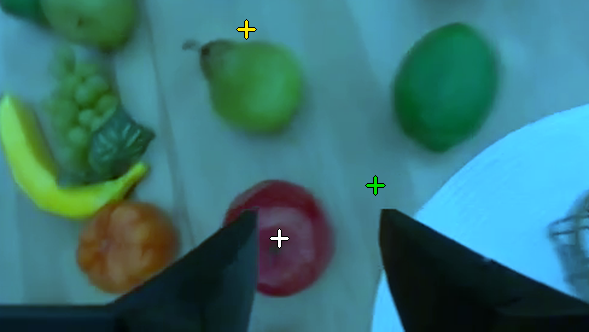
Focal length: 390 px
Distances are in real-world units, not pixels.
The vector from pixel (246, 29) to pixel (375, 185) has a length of 0.18m.
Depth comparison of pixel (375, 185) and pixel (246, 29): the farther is pixel (246, 29).
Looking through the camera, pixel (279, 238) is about 0.25m away.
